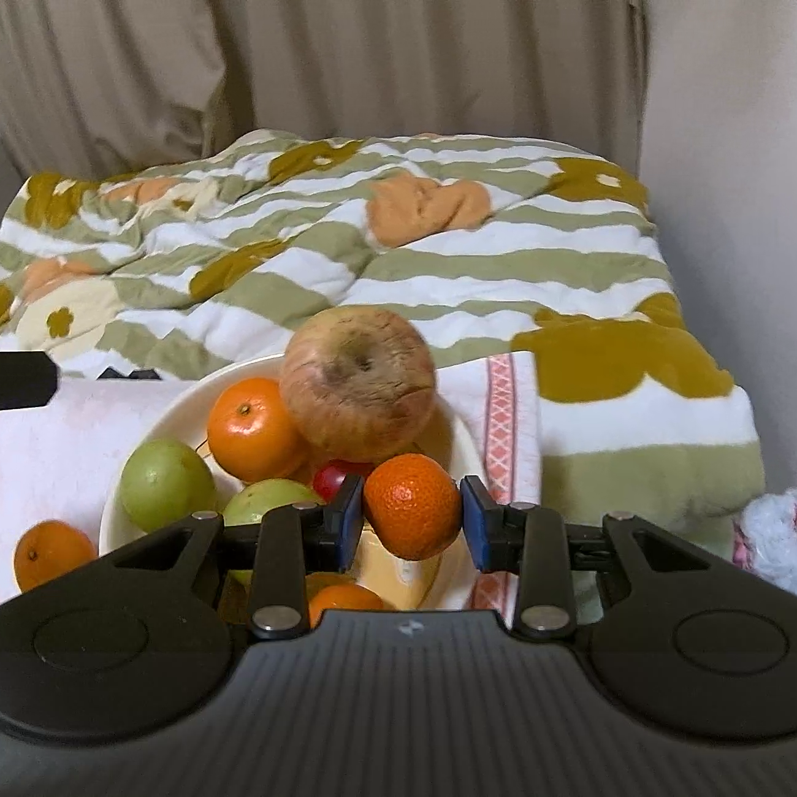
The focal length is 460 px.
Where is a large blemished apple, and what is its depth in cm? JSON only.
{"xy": [360, 384], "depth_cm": 18.6}
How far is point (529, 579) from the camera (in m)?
0.069
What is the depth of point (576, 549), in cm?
8.9
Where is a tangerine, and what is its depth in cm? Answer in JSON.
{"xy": [412, 506], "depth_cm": 12.3}
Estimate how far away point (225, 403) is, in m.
0.228
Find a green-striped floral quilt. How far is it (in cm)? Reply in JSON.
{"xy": [404, 257], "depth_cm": 71.1}
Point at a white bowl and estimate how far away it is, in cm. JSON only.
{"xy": [175, 412], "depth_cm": 24.7}
